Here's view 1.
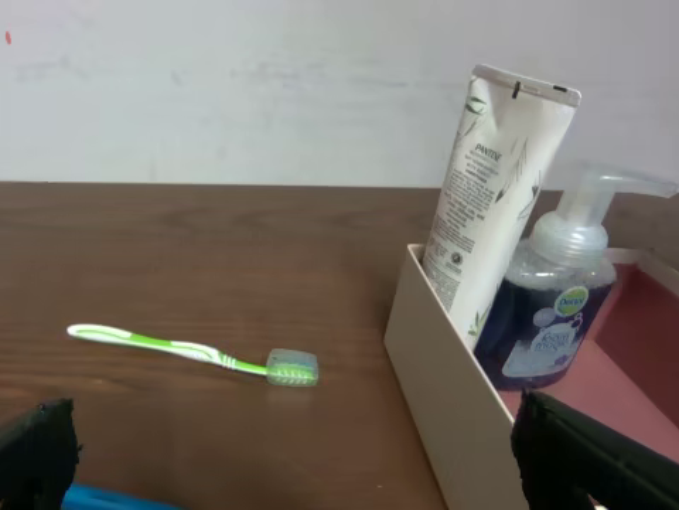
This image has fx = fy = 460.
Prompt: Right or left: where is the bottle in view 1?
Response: right

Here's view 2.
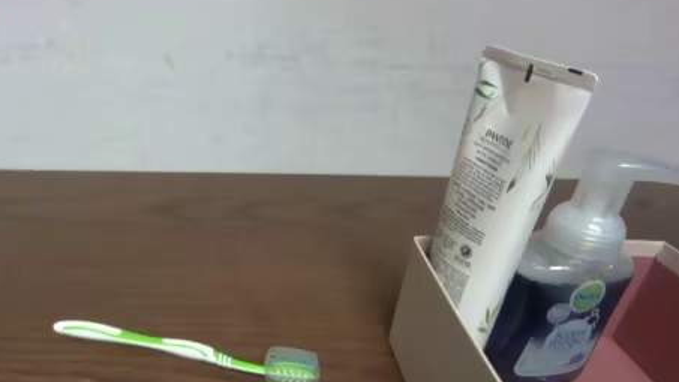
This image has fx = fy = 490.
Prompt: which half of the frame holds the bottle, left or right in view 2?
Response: right

